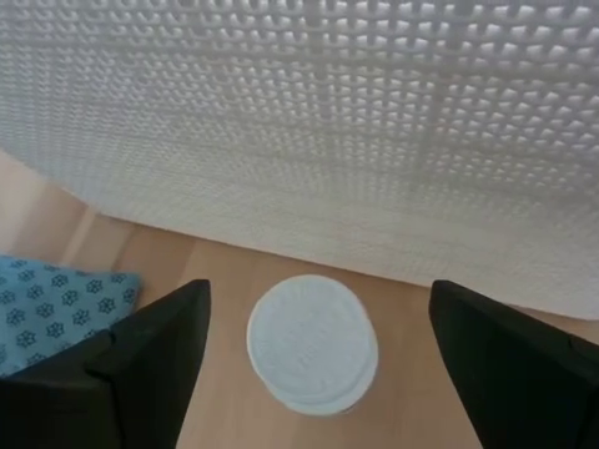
From where this photo was taken, how far away is the spot at (312, 167)?
Answer: 5.5 in.
Estimate how far from the lens the spot at (361, 196) is.
Answer: 5.9 in.
how far is the spot at (377, 99) from the spot at (217, 85) in real life
Answer: 1.7 in.
How far away does the spot at (217, 85) sit from the point where this was shot?
Answer: 4.3 in.
What is the direct line distance between the spot at (312, 167) and the spot at (361, 196)?
Answer: 0.9 in.
Can you tell how far the spot at (377, 99) is from the camera?
Answer: 4.0 in.
How far back from the lens is the spot at (316, 354)?
Answer: 5.3 in.
